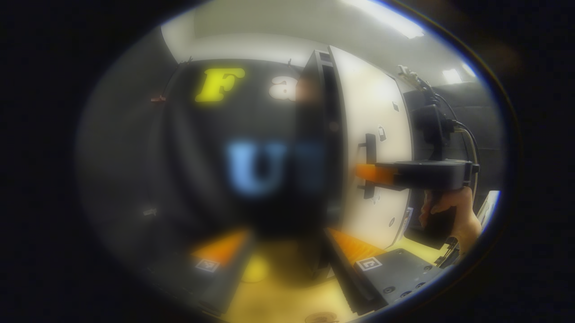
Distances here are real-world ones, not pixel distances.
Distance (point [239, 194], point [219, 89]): 27.6 inches
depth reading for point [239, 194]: 28.8 inches
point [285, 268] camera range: 18.6 inches
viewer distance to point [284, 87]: 32.7 inches
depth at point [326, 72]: 13.2 inches
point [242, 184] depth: 29.2 inches
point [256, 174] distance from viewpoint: 30.4 inches
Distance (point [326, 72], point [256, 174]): 25.5 inches
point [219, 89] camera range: 26.1 inches
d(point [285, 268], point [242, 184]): 21.1 inches
